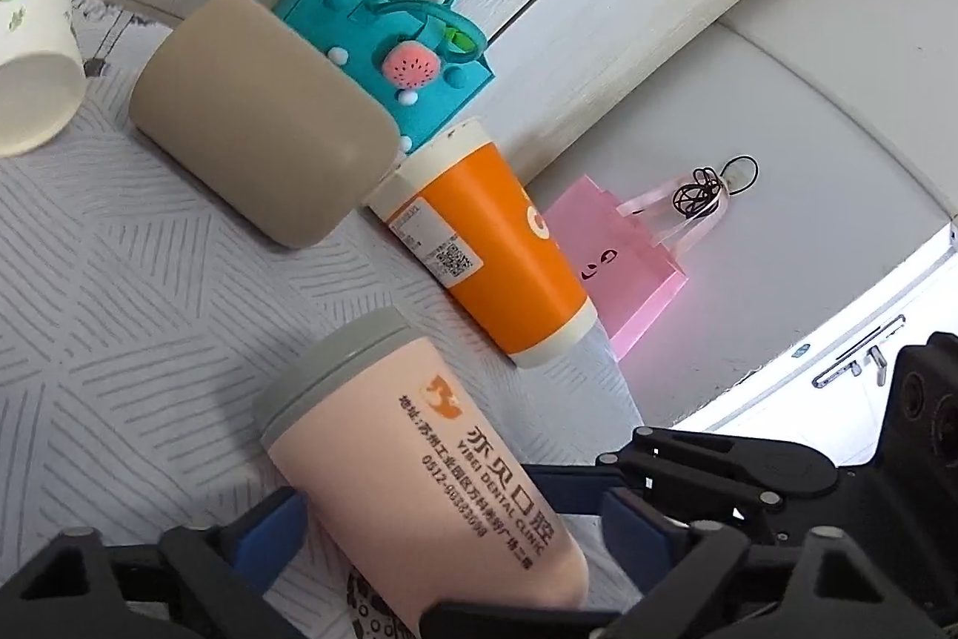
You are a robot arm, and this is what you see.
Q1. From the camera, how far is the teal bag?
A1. approximately 61 cm

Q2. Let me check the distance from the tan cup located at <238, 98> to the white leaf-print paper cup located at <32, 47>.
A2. approximately 8 cm

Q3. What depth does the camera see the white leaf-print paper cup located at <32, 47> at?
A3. approximately 12 cm

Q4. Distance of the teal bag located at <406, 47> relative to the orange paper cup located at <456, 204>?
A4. approximately 47 cm

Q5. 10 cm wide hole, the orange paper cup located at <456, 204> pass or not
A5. yes

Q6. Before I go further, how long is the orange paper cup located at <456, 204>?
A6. approximately 14 cm

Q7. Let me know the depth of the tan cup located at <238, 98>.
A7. approximately 18 cm

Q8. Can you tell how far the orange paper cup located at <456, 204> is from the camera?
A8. approximately 28 cm

